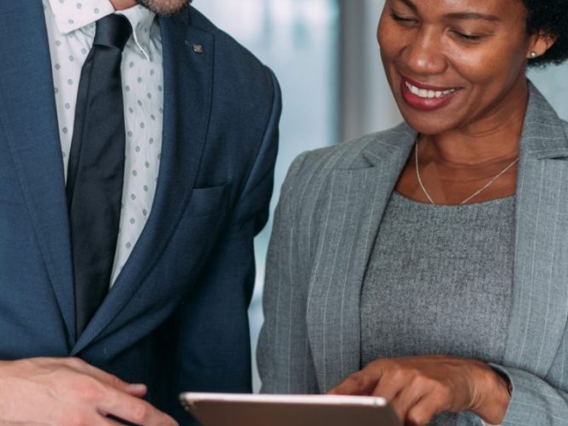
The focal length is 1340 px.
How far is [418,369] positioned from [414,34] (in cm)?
50

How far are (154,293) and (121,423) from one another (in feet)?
0.74

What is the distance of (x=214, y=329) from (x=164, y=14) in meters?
0.43

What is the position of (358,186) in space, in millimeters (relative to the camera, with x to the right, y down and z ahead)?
(103, -37, 1865)

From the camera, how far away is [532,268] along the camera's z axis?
65.7 inches

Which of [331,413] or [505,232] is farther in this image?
[505,232]

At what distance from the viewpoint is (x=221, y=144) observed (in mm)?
1648

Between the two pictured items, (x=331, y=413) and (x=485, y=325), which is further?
(x=485, y=325)

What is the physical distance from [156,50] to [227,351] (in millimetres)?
399

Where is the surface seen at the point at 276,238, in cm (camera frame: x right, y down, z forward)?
(-1, 4, 194)

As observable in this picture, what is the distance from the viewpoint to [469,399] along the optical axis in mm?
1530

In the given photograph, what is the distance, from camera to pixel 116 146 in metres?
1.49

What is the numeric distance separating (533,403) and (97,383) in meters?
0.55

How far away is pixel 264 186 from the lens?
5.79ft

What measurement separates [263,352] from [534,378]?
0.46 meters

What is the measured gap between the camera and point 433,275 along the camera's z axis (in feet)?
5.77

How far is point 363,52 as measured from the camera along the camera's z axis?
416 inches

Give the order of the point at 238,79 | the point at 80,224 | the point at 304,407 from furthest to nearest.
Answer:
the point at 238,79
the point at 80,224
the point at 304,407

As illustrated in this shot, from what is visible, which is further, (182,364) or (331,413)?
(182,364)

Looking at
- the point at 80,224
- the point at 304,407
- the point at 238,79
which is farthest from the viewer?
the point at 238,79

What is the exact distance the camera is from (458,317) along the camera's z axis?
5.65ft

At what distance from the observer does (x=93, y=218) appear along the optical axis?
146 cm

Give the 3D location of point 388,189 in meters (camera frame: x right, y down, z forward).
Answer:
(0.14, -0.03, 1.85)
